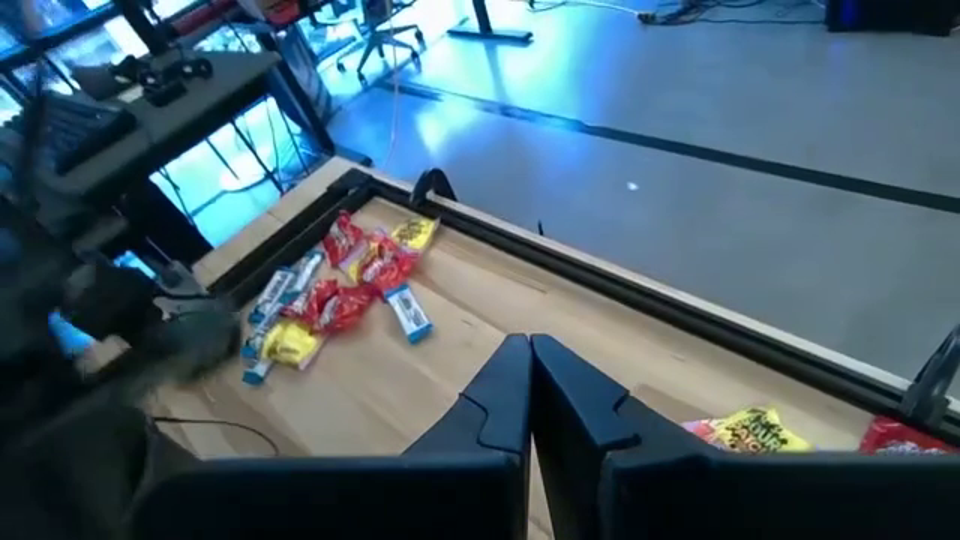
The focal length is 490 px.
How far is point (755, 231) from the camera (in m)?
1.647
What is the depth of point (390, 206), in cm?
76.6
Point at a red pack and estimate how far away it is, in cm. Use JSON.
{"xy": [341, 240], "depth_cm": 71.6}
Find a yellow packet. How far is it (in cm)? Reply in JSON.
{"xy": [291, 345], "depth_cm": 58.9}
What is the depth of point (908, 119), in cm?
180.0
